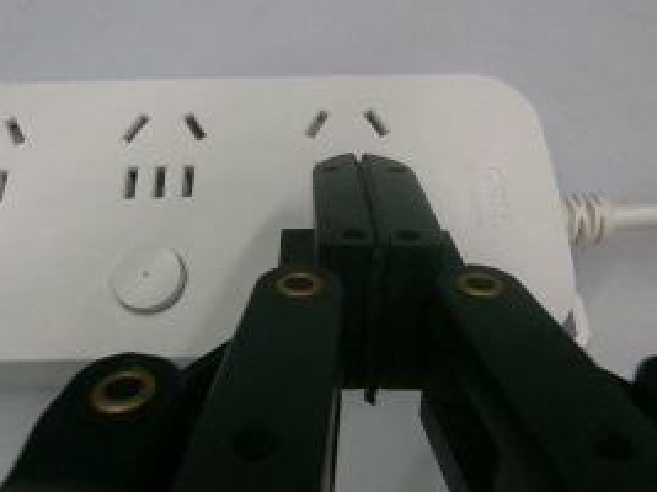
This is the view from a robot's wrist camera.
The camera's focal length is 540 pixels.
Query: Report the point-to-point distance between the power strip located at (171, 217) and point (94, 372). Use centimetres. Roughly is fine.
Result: 6 centimeters
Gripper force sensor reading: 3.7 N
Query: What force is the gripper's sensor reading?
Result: 3.7 N
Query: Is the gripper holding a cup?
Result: No
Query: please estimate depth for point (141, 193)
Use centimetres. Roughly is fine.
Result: 12 centimeters
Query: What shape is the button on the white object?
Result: Round
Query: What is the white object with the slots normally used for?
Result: Plugging in electrical devices
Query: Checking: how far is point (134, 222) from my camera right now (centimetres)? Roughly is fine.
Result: 11 centimeters
